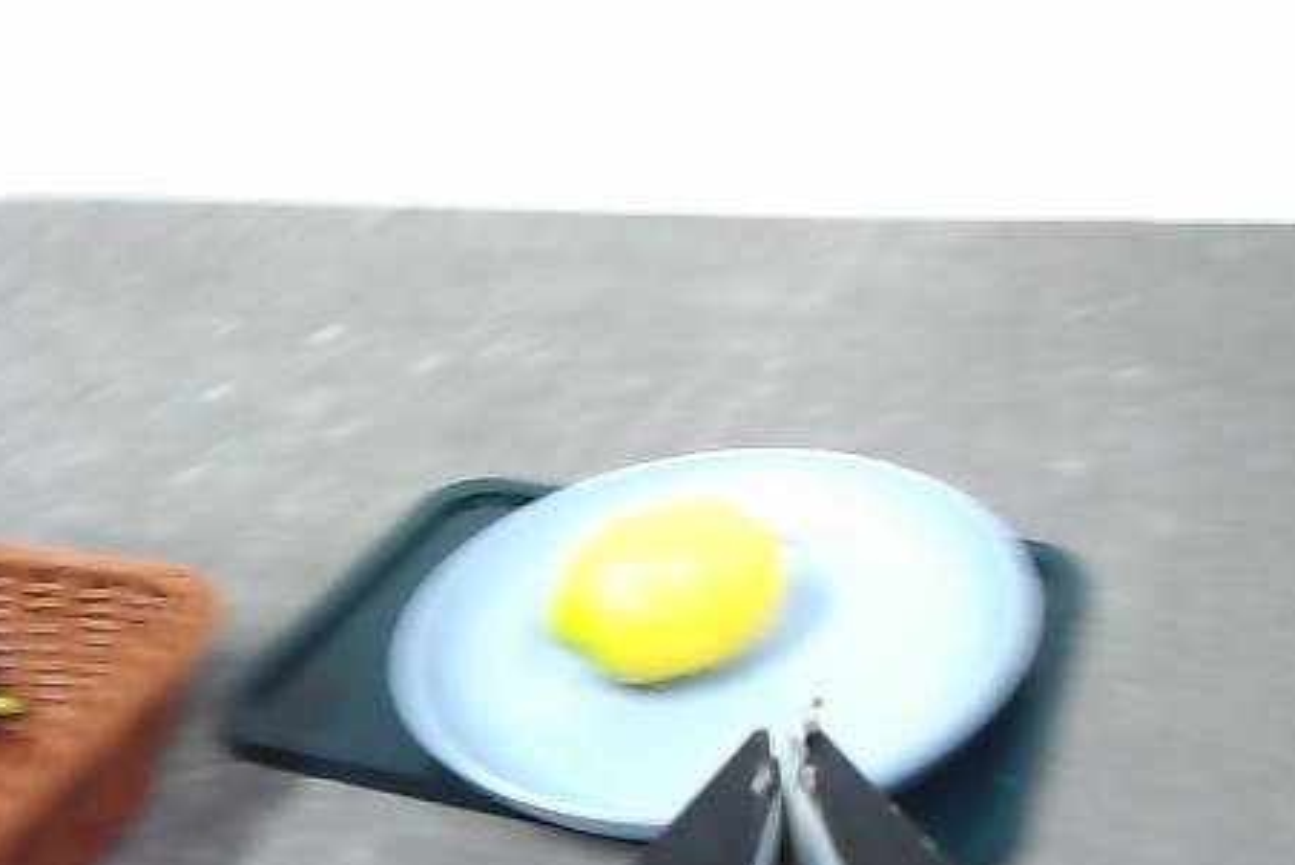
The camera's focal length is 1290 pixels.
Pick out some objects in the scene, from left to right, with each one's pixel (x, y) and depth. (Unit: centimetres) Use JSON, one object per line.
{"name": "yellow lemon", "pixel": [681, 587], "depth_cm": 38.0}
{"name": "light blue plate", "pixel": [914, 613], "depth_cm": 42.8}

